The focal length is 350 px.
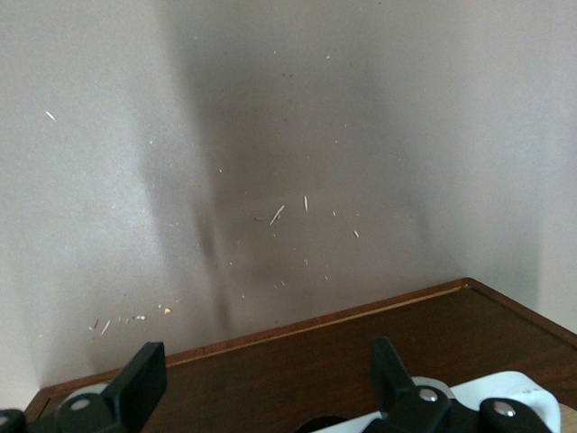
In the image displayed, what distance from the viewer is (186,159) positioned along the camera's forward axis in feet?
0.754

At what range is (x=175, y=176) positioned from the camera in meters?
0.231

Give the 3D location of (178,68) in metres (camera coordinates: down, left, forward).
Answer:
(-0.095, 0.070, 0.216)

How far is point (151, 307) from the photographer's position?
247mm

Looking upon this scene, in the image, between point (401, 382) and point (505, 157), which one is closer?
point (401, 382)

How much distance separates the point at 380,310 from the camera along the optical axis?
0.278m

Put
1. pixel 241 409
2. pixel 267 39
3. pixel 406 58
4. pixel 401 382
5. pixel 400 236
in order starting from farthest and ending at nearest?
pixel 400 236
pixel 406 58
pixel 267 39
pixel 241 409
pixel 401 382

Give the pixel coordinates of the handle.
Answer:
(491,393)

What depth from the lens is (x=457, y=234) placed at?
0.962 feet

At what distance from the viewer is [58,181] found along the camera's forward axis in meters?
0.215

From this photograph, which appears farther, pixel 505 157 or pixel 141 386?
pixel 505 157

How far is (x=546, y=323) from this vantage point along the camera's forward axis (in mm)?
234

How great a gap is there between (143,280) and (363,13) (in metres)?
0.237

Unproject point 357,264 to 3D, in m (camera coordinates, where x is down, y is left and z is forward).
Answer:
(0.035, -0.053, 0.278)

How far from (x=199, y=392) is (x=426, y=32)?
289 millimetres

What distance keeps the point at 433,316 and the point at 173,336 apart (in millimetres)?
194

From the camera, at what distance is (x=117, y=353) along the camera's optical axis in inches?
9.81

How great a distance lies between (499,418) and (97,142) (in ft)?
0.776
